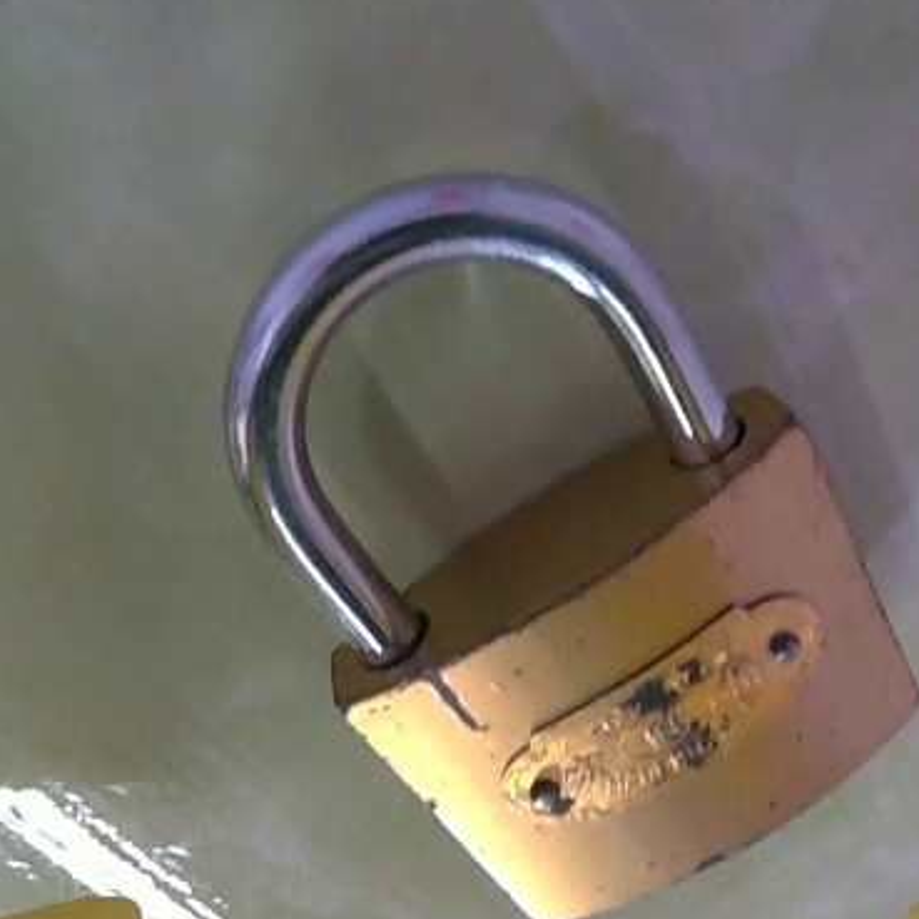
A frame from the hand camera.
### Packing a shelf left to right in the order shown in the photo, does the shackle go in before or after the brass padlock?
before

### If this photo were flipped left to right, would the brass padlock appear to the right or left of the shackle?
left

